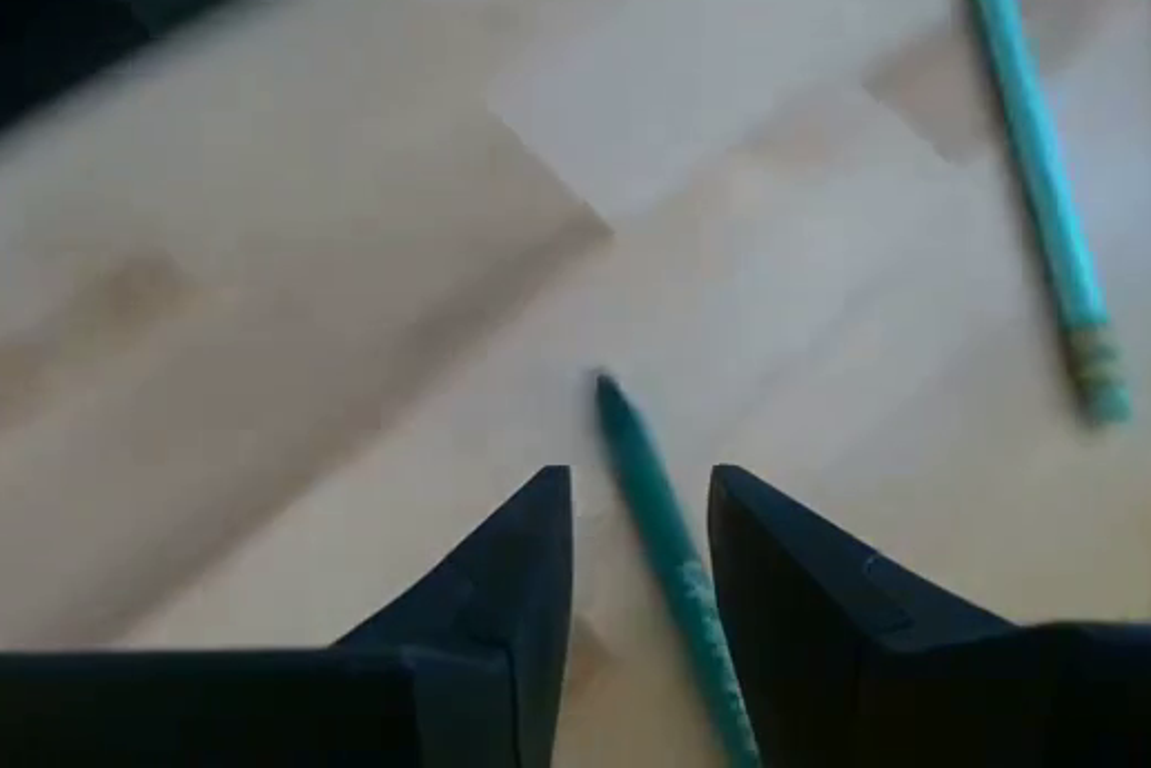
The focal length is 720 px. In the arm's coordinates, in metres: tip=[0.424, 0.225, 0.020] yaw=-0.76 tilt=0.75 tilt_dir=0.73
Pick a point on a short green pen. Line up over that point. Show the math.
Short green pen: pixel (662, 550)
Spot straight below the gripper: (622, 518)
Gap right in the image ≈ 0.006 m
Gap up in the image ≈ -0.005 m
Image right, in the arm's axes = (cos(yaw), sin(yaw)) = (cos(-0.76), sin(-0.76)) = (0.725, -0.689)
Image up, in the arm's axes = (-sin(yaw), cos(yaw)) = (0.689, 0.725)
Move = gap right × image right + gap up × image up = 0.006 × (0.725, -0.689) + (-0.005) × (0.689, 0.725) = (0.001, -0.008) m
New position = tip + move = (0.424, 0.225) + (0.001, -0.008) = (0.425, 0.217) m
Distance to move = √(0.001² + (-0.008)²) = 0.008 m
Already lined up (within 0.02 m)? 0.008 < 0.02, so yes
